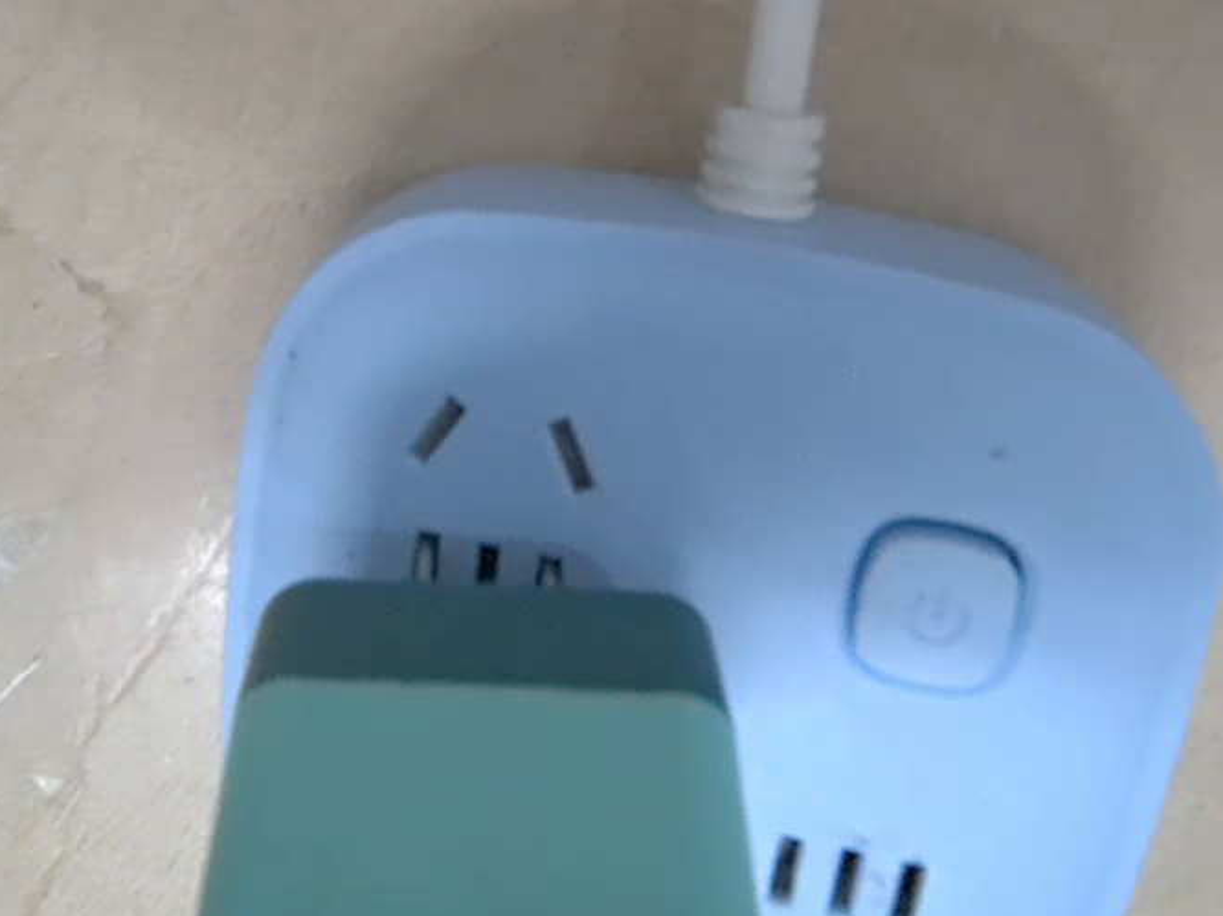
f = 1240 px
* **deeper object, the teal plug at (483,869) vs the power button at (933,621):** power button
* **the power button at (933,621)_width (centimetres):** 1.6
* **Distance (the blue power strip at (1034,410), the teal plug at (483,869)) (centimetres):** 6.4
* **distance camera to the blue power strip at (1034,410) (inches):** 4.5
